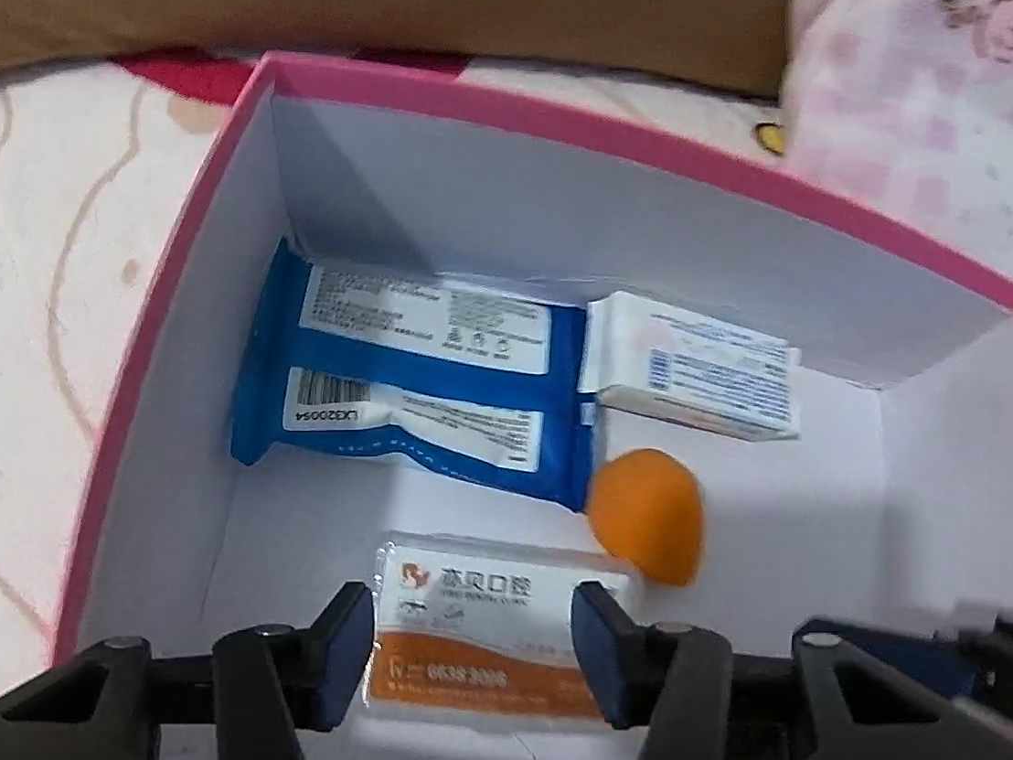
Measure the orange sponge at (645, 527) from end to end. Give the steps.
Physical size ≈ 4.2 cm
Edge pixels: (638, 571), (659, 450)
Apparent size = √((659 - 638)² + (571 - 450)²) = 123 px
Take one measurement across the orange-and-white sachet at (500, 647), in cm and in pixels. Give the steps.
Physical size ≈ 5.4 cm
Edge pixels: (495, 715), (510, 545)
Apparent size = √((510 - 495)² + (715 - 545)²) = 171 px
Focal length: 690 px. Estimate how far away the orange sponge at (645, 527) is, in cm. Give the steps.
Distance = focal length · physical size / apparent size = 690 · 4.2 / 123 = 23.6 cm
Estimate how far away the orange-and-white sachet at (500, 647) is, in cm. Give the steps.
Distance = focal length · physical size / apparent size = 690 · 5.4 / 171 = 21.8 cm
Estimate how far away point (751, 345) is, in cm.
25.9
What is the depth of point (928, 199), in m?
0.21
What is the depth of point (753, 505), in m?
0.26
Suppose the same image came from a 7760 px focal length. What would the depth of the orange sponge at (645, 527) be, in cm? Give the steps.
Distance = focal length · physical size / apparent size = 7760 · 4.2 / 123 = 265.0 cm
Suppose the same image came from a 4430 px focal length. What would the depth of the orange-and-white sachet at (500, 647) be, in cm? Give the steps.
Distance = focal length · physical size / apparent size = 4430 · 5.4 / 171 = 139.9 cm
